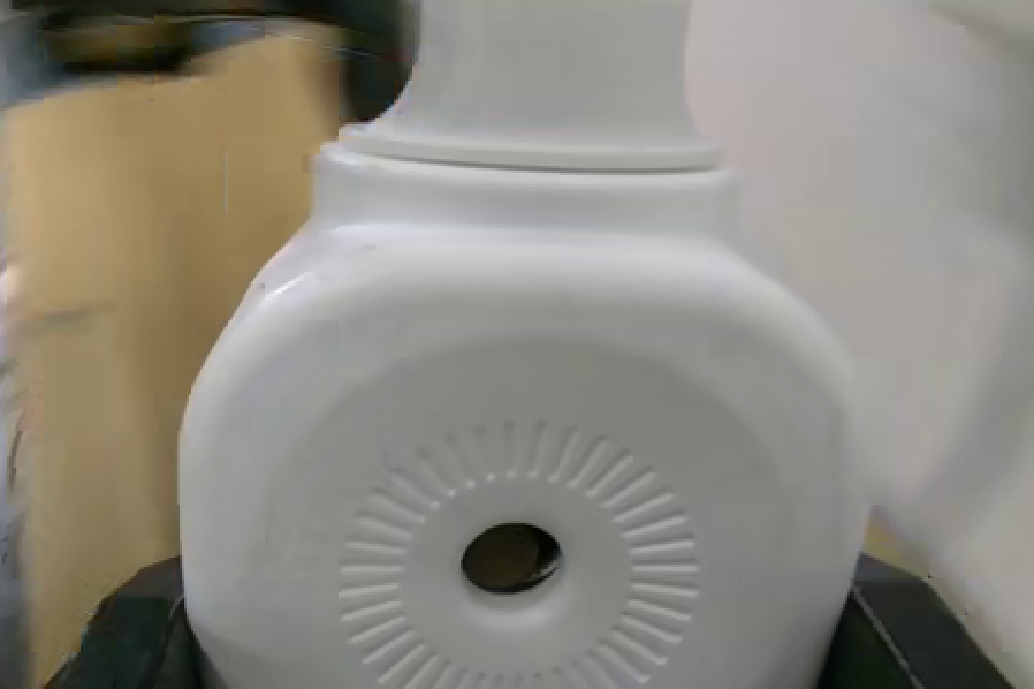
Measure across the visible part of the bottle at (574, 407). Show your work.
True size ≈ 5.2 cm
Endpoints: (187, 407), (853, 407)
Size in the image = 853 − 187 = 666 px
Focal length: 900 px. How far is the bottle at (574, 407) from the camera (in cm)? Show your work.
Distance = focal length × true size ÷ size in the image = 900 × 5.2 ÷ 666 = 7.0 cm
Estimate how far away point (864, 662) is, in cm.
7.4
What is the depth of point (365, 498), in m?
0.07
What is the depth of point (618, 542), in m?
0.07
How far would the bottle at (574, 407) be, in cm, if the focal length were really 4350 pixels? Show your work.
Distance = focal length × true size ÷ size in the image = 4350 × 5.2 ÷ 666 = 34.0 cm
